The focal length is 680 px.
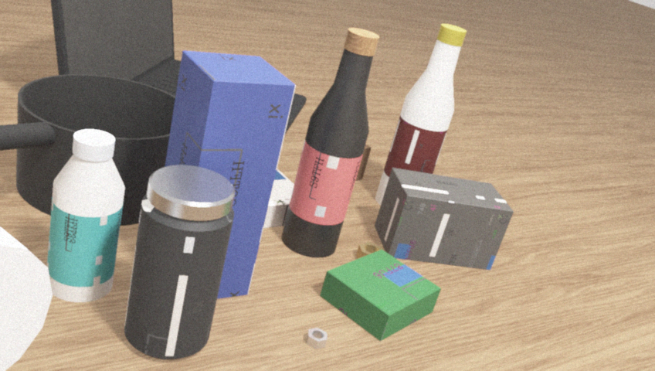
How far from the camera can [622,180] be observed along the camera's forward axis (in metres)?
1.183

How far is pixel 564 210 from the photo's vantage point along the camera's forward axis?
0.992 metres

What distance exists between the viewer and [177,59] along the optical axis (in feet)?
3.915

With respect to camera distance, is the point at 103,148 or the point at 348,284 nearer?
the point at 103,148

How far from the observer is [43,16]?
123.4cm

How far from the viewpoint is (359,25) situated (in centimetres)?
184.1

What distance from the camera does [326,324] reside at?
610 millimetres

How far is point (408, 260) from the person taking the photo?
74.8 cm

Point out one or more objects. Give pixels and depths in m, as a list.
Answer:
- box [379,294]: 0.619 m
- bottle [85,220]: 0.524 m
- jar [178,260]: 0.476 m

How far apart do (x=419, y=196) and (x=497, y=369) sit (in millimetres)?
193

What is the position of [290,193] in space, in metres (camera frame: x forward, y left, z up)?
(0.761, 0.042, -0.009)

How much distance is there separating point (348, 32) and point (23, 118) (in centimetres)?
31.5

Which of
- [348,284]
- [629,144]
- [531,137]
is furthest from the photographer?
[629,144]

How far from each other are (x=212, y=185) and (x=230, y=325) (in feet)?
0.478

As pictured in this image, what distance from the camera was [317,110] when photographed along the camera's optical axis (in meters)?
0.664

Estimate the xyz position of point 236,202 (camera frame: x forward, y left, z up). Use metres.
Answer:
(0.563, 0.075, -0.014)

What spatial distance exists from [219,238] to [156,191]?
5.6 cm

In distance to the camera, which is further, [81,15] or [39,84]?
[81,15]
